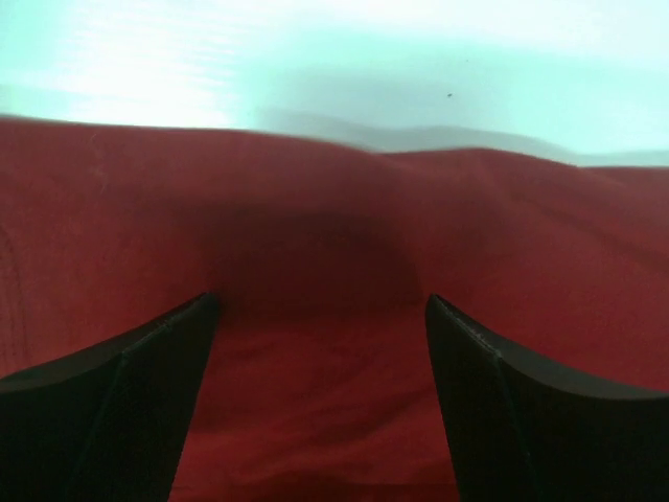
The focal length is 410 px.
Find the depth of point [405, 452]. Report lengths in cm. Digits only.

16.9

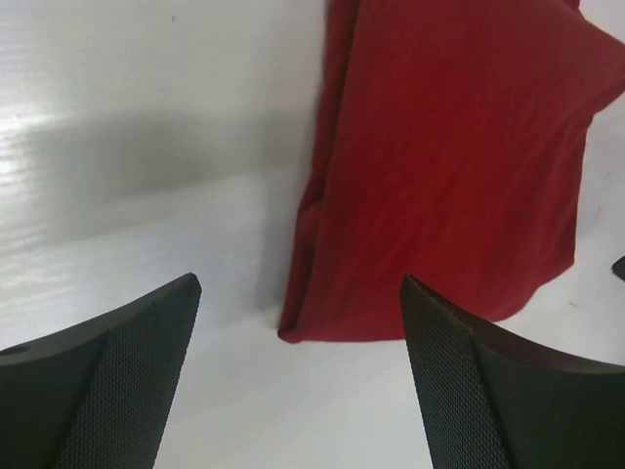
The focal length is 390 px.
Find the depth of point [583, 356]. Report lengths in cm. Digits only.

43.6

